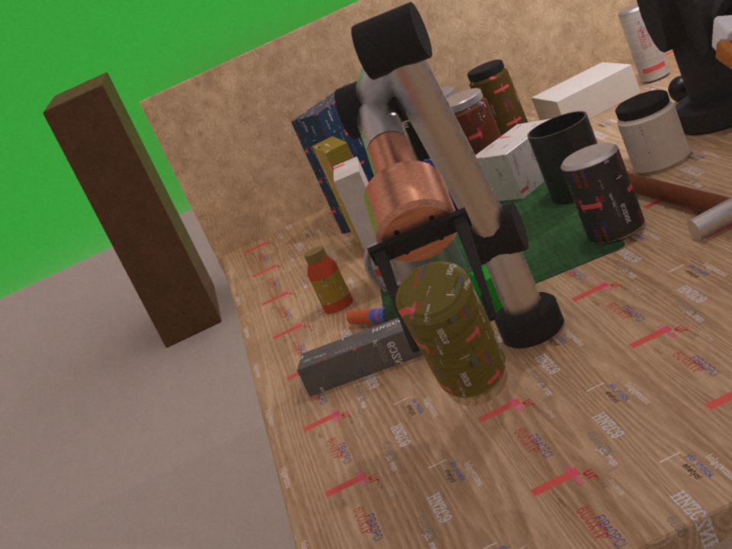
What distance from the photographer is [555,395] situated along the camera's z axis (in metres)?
1.166

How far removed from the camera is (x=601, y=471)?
39.66 inches

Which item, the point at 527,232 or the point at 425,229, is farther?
the point at 527,232

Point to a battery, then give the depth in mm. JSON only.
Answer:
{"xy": [369, 316], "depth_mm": 1541}

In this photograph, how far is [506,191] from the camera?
5.836 feet

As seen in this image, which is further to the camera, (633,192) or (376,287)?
(376,287)

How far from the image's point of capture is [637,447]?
1019mm

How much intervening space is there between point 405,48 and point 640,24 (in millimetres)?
1058

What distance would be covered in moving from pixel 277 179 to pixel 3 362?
10.262 feet

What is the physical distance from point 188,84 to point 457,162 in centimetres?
103.6

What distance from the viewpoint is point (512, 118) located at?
2.090 meters

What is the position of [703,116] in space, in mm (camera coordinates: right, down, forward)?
(482, -226, 1678)

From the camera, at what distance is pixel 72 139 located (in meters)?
3.948

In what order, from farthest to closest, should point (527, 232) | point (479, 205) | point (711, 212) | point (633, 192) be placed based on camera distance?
point (527, 232), point (633, 192), point (711, 212), point (479, 205)

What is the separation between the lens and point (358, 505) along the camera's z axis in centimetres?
112.7

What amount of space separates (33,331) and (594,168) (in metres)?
4.204

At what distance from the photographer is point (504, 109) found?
2.084m

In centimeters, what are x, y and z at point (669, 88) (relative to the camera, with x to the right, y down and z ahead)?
(48.4, -29.5, 186.8)
